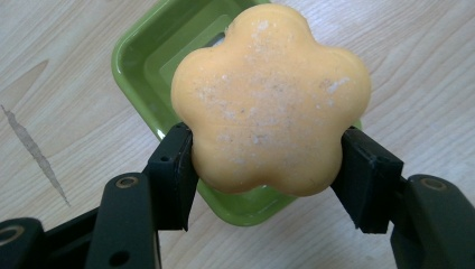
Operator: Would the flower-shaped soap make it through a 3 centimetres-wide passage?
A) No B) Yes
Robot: A) No
